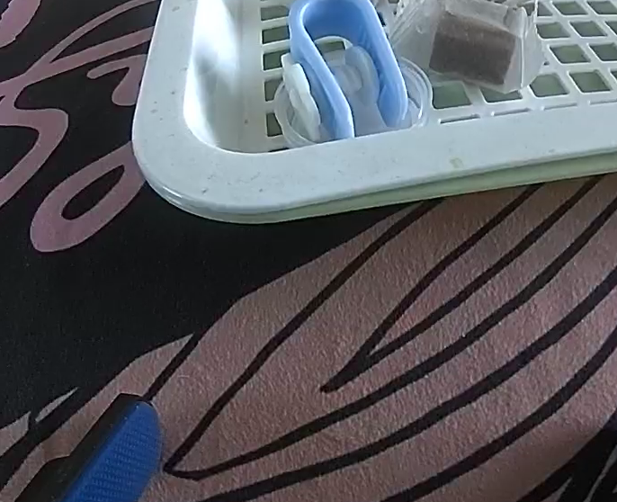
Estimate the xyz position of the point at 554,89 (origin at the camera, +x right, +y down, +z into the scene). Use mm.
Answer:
(73, -49, 150)

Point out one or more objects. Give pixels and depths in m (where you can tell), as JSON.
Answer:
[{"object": "large blue clip", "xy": [338, 57]}, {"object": "white slotted tray", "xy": [298, 187], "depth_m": 0.105}]

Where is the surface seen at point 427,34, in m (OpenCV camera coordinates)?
(0.031, -0.059, 0.141)

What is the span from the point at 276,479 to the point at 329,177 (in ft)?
0.205

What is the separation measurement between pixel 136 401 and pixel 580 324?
0.102 m

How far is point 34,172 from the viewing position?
6.74 inches

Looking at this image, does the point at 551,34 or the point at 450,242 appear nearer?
the point at 450,242

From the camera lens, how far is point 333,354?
12.3 cm

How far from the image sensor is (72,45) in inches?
8.56

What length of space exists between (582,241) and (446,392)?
0.056 m

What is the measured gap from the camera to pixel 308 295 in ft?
0.436

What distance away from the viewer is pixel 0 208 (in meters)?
0.164

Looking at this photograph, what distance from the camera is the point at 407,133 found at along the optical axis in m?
0.108

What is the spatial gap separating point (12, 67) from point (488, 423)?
23.7 cm

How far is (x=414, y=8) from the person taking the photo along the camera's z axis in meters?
0.147

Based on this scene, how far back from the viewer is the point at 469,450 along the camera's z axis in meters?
0.106

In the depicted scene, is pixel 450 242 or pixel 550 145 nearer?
pixel 550 145

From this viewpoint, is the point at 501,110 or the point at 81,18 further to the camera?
the point at 81,18
